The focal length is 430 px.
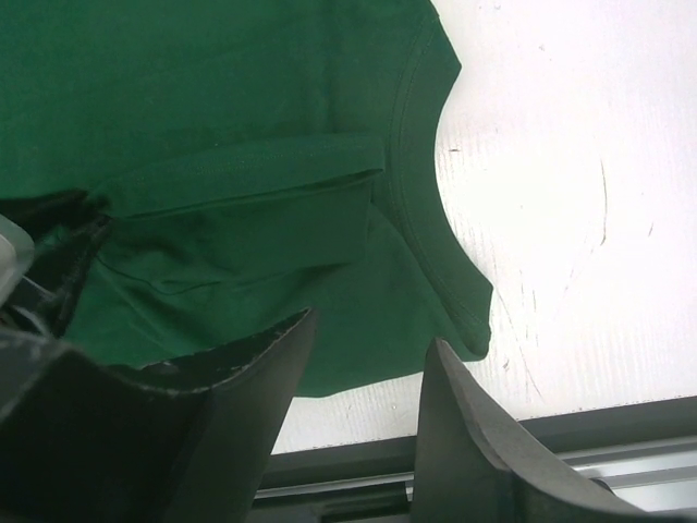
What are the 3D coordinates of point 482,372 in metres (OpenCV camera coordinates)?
(0.089, 0.070, 0.284)

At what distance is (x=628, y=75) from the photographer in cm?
25.1

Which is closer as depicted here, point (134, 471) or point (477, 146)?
point (134, 471)

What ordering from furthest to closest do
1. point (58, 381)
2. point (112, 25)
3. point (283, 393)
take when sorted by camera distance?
point (112, 25)
point (283, 393)
point (58, 381)

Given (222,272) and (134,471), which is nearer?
(134,471)

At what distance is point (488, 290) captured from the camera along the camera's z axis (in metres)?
0.268

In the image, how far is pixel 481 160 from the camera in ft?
0.854

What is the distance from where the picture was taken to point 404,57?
246mm

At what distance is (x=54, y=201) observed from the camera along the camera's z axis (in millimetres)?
235

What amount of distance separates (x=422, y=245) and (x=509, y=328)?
83mm

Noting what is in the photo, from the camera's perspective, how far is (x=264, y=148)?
246 mm

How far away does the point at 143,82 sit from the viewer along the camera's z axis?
0.801 ft

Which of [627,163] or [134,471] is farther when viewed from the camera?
[627,163]

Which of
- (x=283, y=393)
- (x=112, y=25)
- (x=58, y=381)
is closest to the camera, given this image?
(x=58, y=381)

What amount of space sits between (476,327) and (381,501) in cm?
14.1

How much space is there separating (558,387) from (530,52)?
215 mm

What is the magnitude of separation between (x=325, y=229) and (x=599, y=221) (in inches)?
6.84

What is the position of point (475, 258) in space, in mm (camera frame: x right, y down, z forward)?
(80, -6, 271)

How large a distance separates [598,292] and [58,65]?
358 mm

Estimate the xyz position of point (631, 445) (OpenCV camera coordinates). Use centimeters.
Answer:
(19.3, 12.2, 28.9)

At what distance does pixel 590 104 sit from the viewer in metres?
0.254

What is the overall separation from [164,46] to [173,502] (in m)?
0.251

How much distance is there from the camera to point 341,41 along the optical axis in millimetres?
242
